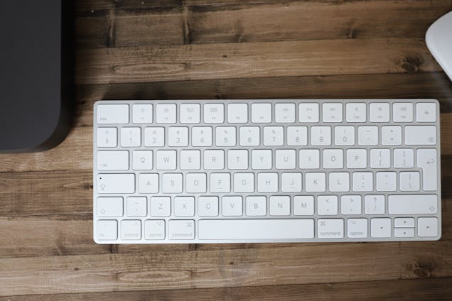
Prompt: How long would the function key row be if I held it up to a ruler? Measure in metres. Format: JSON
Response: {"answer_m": 0.273}

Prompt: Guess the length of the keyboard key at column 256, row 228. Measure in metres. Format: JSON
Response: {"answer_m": 0.092}

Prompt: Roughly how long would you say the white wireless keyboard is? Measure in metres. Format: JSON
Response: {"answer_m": 0.277}

